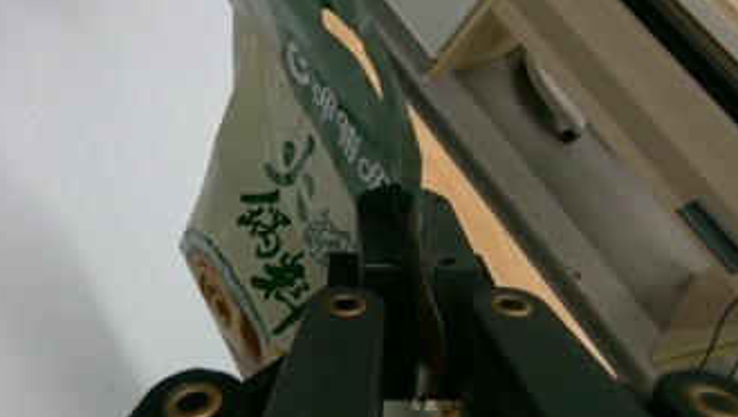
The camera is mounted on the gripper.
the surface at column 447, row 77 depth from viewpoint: 173.9 cm
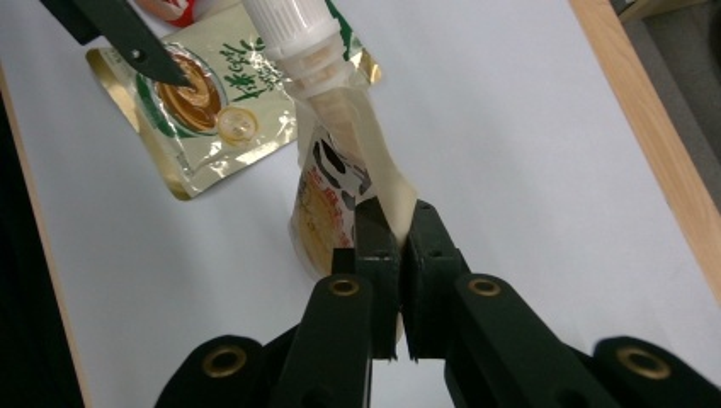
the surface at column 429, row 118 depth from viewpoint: 31.5 cm
